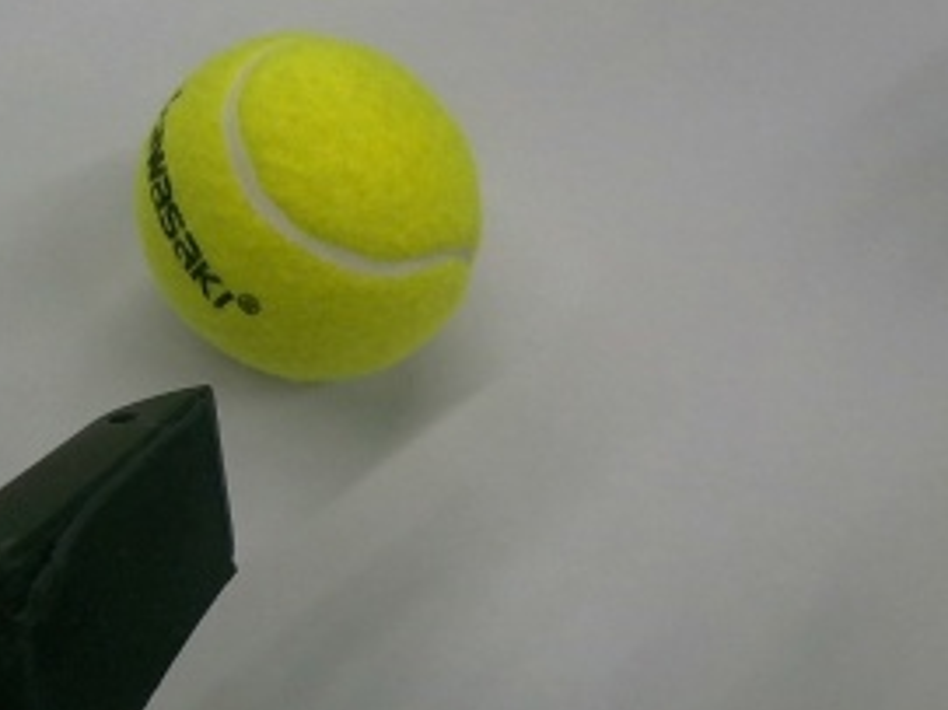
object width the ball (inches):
2.4
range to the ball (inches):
4.9
